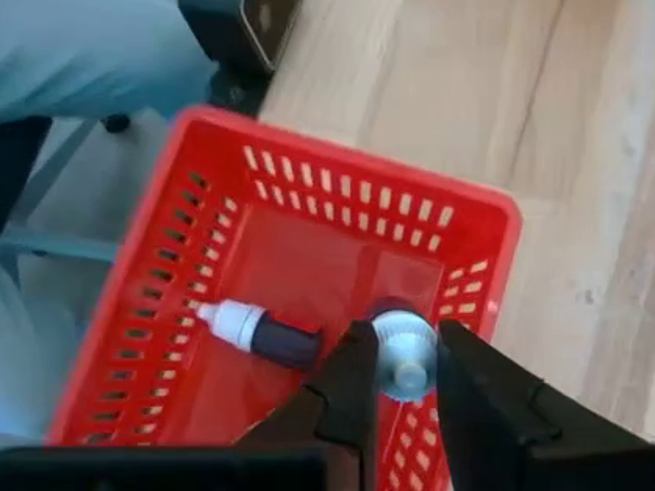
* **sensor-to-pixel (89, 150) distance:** 107.1 cm.
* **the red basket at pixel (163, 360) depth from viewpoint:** 18.8 cm.
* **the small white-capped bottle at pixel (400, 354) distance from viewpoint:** 9.9 cm.
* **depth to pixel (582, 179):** 20.4 cm.
